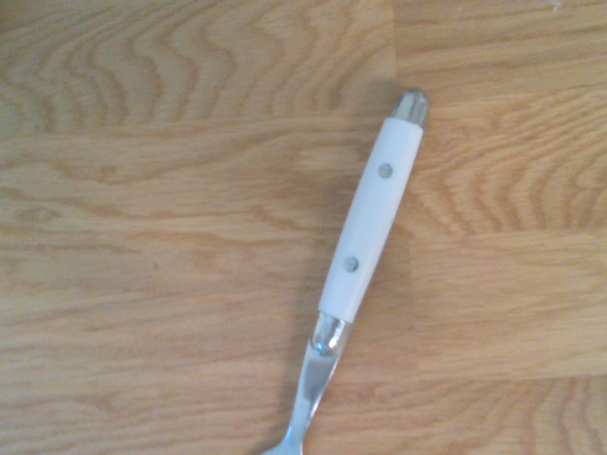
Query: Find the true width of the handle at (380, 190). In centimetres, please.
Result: 1.6 centimetres
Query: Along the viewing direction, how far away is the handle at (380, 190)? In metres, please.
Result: 0.206 metres
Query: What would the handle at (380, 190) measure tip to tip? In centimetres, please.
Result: 7.5 centimetres
